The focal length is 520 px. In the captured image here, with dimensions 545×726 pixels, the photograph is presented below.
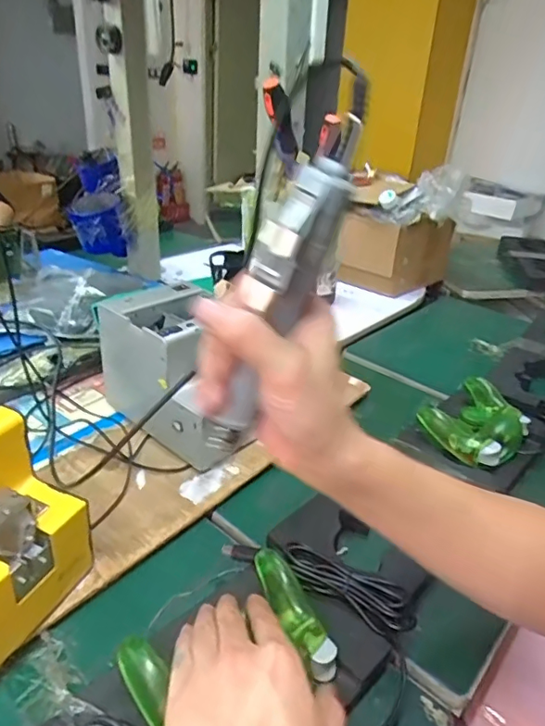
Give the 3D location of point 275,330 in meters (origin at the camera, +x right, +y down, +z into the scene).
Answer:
(0.002, -0.018, 0.284)

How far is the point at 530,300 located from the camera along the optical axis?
131.6cm

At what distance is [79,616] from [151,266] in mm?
808

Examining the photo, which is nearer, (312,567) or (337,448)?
(337,448)

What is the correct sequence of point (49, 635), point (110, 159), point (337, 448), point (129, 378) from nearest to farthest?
point (337, 448) → point (49, 635) → point (129, 378) → point (110, 159)

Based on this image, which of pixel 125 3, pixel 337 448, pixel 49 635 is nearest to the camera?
pixel 337 448

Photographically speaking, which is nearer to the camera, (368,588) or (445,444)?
(368,588)

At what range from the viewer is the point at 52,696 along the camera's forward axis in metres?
0.364

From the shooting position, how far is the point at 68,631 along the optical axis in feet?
1.353

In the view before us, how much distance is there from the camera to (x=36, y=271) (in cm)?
95.4

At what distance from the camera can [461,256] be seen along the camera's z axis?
4.466ft

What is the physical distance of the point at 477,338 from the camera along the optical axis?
0.957m

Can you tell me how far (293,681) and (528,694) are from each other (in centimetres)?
33.2

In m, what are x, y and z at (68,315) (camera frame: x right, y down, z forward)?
(-0.310, -0.072, 0.782)

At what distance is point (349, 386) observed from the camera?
75.9 cm

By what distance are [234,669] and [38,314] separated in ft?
2.101

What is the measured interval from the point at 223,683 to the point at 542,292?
122.6cm

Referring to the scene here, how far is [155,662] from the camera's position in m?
0.327

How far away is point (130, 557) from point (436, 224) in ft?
3.073

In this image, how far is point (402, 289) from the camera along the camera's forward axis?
1139 millimetres

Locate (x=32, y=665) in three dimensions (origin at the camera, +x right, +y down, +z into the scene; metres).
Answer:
(-0.180, 0.227, 0.387)

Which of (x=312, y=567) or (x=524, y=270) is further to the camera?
(x=524, y=270)

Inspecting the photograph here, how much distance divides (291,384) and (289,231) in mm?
78
